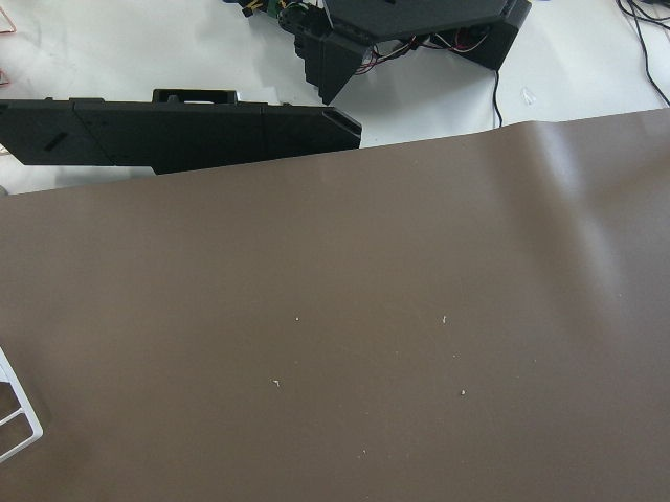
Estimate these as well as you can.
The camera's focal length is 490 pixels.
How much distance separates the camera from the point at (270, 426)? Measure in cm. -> ~44.7 cm.
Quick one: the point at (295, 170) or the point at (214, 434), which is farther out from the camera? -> The point at (295, 170).
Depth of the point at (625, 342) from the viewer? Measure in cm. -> ~49.6 cm.
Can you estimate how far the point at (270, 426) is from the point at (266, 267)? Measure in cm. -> ~15.3 cm.
